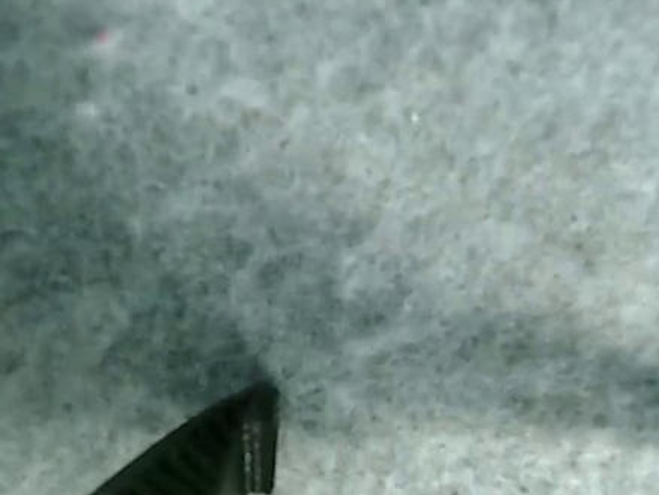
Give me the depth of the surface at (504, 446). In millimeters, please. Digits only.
116
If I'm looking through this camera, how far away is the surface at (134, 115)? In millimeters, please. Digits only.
102
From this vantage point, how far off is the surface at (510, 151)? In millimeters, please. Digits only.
103
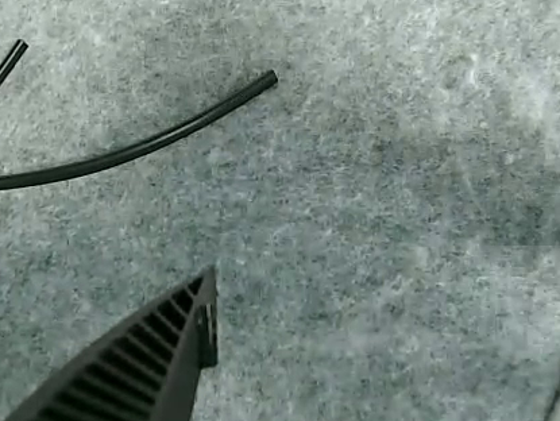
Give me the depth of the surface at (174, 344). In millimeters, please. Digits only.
110
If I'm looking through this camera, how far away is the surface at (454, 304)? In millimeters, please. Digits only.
187
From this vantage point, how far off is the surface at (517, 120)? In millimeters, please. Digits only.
202
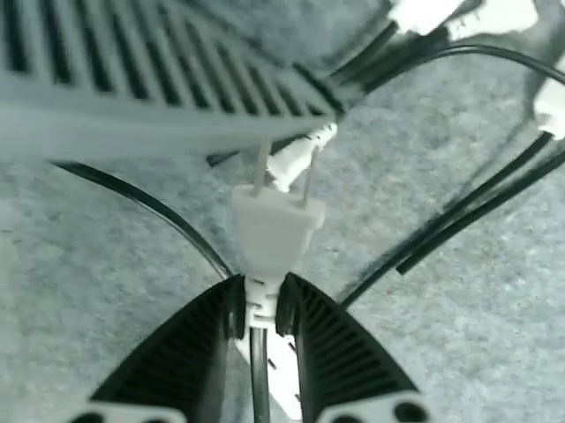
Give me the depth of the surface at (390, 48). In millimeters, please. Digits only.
186
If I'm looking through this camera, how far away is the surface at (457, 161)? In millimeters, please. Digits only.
196
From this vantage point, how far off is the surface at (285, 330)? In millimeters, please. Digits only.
119
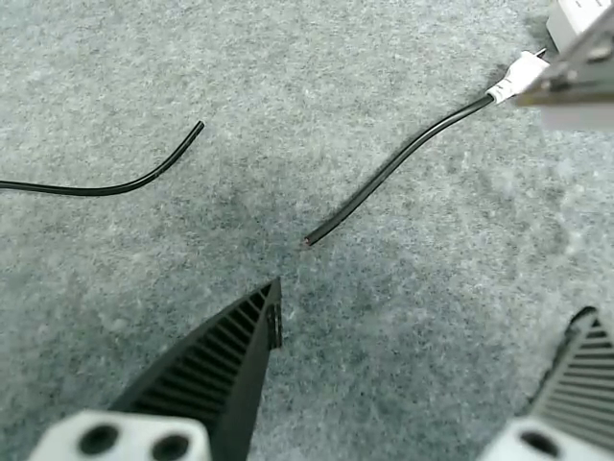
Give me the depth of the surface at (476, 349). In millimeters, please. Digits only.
182
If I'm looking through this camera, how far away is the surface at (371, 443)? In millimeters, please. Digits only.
169
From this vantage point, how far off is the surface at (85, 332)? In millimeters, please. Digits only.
196
